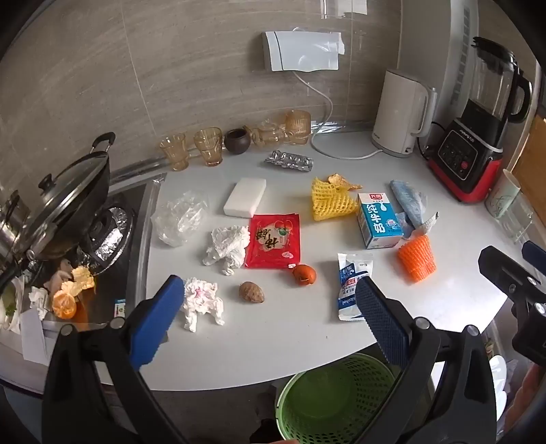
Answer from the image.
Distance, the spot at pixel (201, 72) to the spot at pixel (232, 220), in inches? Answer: about 15.2 inches
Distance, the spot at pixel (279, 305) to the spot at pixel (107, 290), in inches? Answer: about 13.4 inches
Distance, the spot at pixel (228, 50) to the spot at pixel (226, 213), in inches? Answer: about 16.1 inches
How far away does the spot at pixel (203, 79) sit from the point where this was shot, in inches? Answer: about 16.9 inches
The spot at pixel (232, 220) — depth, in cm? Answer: about 41.5 centimeters
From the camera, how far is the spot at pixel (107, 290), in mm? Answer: about 312 millimeters
